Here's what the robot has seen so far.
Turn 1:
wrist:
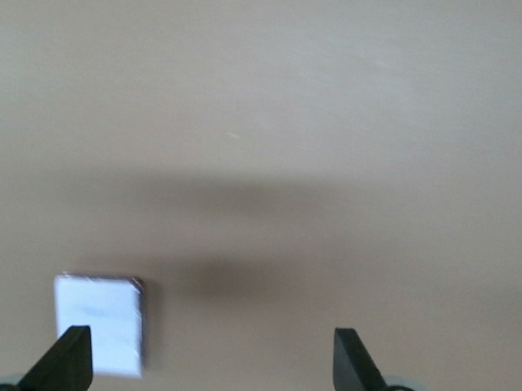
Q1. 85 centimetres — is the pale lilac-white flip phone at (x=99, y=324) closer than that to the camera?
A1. Yep

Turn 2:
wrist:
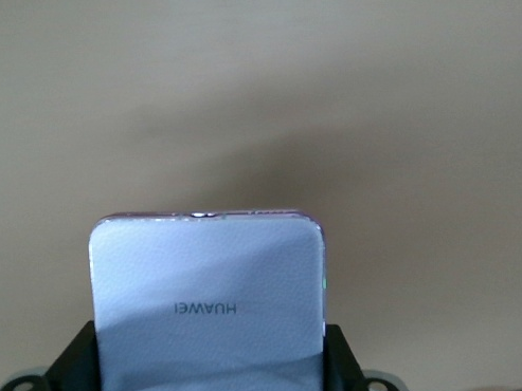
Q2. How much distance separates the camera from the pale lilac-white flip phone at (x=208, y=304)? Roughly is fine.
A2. 13 centimetres

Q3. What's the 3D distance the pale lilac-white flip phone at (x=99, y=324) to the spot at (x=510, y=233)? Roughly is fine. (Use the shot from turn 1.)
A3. 35 centimetres

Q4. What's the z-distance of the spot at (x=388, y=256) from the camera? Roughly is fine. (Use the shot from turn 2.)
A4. 39 centimetres

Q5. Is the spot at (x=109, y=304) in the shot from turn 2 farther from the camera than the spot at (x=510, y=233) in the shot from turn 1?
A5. Nope

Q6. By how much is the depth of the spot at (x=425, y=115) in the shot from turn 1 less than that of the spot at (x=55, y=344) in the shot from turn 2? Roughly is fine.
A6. 10 centimetres

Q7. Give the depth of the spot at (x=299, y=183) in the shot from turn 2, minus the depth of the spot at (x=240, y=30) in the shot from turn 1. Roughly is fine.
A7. 5 centimetres

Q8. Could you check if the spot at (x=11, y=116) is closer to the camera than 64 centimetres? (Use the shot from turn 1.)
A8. Yep

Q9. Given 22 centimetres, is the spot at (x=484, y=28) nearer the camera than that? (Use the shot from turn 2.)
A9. Nope

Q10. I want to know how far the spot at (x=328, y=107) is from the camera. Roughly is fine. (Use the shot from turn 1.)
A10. 33 centimetres

